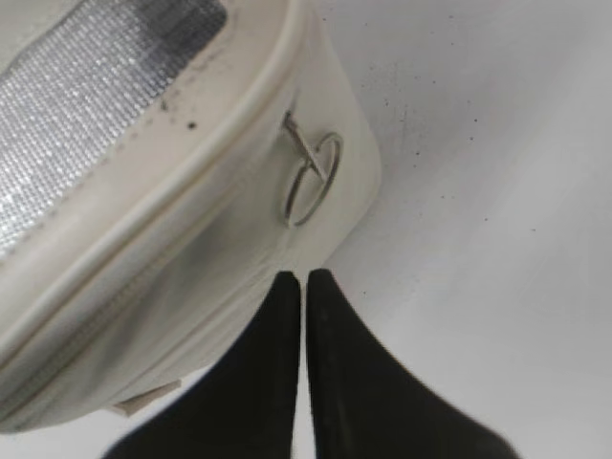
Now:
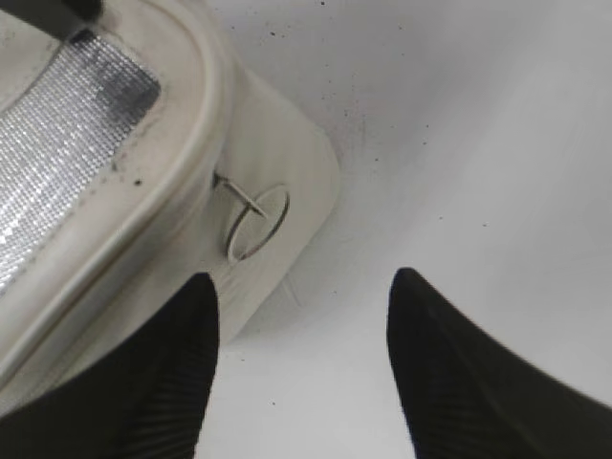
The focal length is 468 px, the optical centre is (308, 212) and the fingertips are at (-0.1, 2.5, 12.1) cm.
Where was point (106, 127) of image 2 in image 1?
[147, 71]
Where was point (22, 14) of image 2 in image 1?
out of view
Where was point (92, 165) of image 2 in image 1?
[127, 114]
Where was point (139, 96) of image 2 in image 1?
[191, 33]
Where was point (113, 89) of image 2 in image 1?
[160, 25]
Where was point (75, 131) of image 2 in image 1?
[108, 75]
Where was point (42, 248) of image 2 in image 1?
[66, 200]
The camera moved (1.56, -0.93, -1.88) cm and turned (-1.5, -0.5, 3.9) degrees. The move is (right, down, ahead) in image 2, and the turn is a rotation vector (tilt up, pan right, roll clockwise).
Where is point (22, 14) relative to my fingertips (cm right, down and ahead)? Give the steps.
Match in image 1: out of view, so can't triangulate
Estimated depth ≈ 10.6 cm
Right of the camera = (x − centre x) × depth ÷ focal length = (22 − 308) × 10.6 ÷ 468 = -6.5 cm
Down from the camera = (y − centre y) × depth ÷ focal length = (14 − 212) × 10.6 ÷ 468 = -4.5 cm
From the fingertips = (right, down, depth) − fingertips = (-6.5, -4.5, 10.6) − (-0.1, 2.5, 12.1) = (-6.4, -7.0, -1.5) cm
If I closed now, would that point be between the fingertips? no
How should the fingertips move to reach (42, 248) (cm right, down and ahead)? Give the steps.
Match in image 1: (66, 200)
Lens distortion: small
Corrected for the turn = (66, 200) rotated by (1.5, 0.5, -3.9) degrees = (70, 204)
Parallax in y = 204 − 248 = -44 px
Pixels from centre = 204 − 212 = -8 px
Depth = (focal length × move down − pixels from centre × move ahead) ÷ parallax = (468 × (-0.93) − (-8) × (-1.88)) ÷ (-44) = (-435.24 − 15.04) ÷ (-44) = -450.28 ÷ (-44) = 10.2 cm
Right of the camera = (x − centre x) × depth ÷ focal length = (42 − 308) × 10.2 ÷ 468 = -5.8 cm
Down from the camera = (y − centre y) × depth ÷ focal length = (248 − 212) × 10.2 ÷ 468 = 0.8 cm
From the fingertips = (right, down, depth) − fingertips = (-5.8, 0.8, 10.2) − (-0.1, 2.5, 12.1) = (-5.7, -1.7, -1.9) cm
If I closed now, would that point be between the fingertips? no
